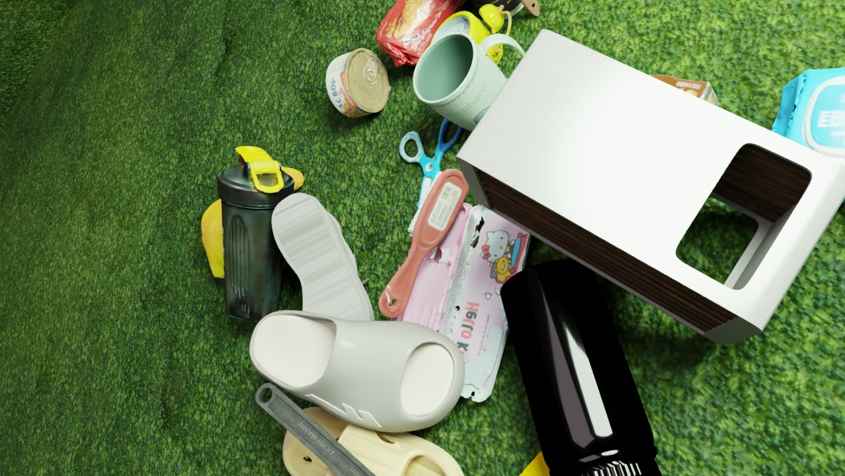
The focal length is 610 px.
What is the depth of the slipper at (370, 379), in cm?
61.8
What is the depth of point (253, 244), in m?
0.743
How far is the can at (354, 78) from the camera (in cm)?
82.5
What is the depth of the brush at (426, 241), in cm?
64.7
